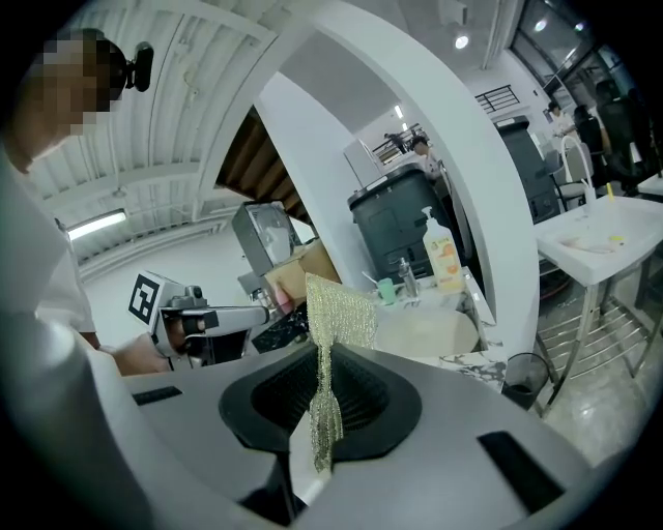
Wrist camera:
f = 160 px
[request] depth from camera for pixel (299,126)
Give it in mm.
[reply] 1256
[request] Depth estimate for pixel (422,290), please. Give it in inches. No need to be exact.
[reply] 24
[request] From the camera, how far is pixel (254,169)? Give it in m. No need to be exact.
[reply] 1.94
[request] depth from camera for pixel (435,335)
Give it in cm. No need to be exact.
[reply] 47
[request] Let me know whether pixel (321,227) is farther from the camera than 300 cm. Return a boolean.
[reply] False
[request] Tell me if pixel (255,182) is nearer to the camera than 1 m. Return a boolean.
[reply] False
